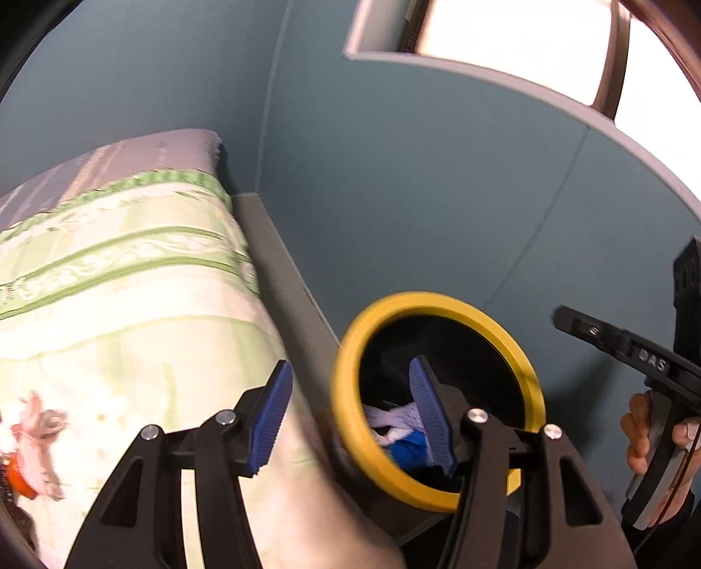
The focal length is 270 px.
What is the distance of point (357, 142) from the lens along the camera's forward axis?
60.5cm

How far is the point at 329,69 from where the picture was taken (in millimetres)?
623

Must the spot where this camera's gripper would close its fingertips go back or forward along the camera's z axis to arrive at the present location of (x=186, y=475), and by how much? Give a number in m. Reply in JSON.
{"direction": "forward", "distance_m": 0.025}

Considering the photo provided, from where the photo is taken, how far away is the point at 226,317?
0.954ft

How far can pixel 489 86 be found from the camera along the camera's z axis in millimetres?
283

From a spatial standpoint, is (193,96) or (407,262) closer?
(407,262)

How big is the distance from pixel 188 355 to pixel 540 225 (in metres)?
0.462

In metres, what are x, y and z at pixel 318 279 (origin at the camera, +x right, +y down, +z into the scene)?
(-0.115, -0.065, 0.965)

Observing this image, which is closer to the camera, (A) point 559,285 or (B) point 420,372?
(B) point 420,372

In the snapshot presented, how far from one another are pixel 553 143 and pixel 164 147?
1.204 metres

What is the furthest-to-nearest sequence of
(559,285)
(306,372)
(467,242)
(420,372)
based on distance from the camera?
(306,372) > (467,242) > (559,285) > (420,372)

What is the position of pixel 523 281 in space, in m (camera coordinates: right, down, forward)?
(0.259, -0.025, 0.342)

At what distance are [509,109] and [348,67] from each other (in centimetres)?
51.6

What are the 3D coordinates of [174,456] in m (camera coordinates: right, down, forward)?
(-0.054, 0.049, 0.059)

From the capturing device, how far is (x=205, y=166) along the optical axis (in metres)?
0.695

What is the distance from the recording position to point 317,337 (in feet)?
3.063

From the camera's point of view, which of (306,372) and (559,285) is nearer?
(559,285)

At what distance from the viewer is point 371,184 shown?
1.977ft

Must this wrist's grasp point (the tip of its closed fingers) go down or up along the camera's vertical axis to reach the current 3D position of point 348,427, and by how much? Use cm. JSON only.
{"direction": "down", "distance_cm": 7.7}

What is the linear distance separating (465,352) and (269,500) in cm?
33.0

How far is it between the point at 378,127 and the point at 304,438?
61.4 cm

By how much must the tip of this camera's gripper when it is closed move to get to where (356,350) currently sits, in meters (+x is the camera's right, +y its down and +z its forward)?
(0.007, 0.019, 0.138)

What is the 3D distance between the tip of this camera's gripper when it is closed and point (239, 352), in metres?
0.182

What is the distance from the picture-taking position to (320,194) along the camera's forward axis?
0.829 metres

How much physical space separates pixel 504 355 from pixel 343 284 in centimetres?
55.8

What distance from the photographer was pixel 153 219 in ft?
1.172

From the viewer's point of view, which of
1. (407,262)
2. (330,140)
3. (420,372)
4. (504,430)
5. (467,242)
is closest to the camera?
(504,430)
